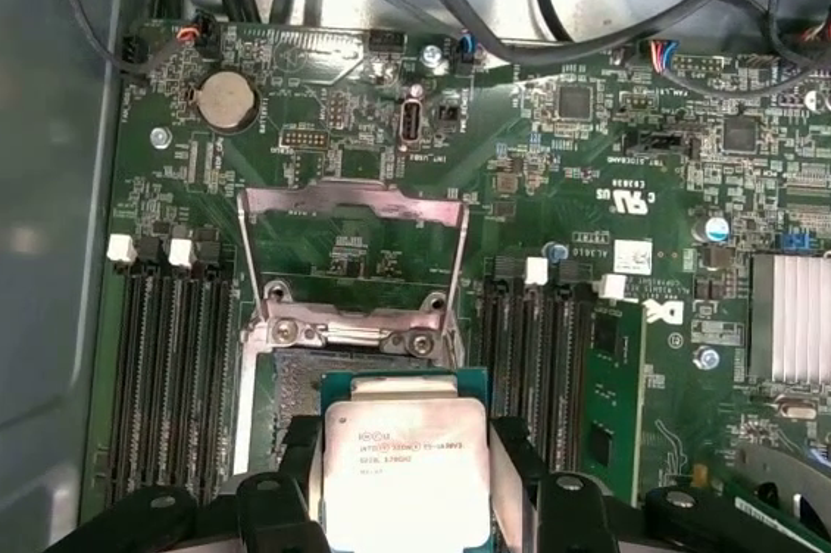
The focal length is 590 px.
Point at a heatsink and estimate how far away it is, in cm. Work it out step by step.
Position in the image: (797, 291)
Endpoints: (797, 256), (797, 383)
Apparent span = 383 - 256 = 127 px
Actual span ≈ 4.1 cm
Distance from the camera = focal length * actual span / apparent span = 590 * 4.1 / 127 = 19.0 cm
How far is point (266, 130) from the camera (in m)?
0.208
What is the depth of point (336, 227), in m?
0.204
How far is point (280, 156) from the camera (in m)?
0.207
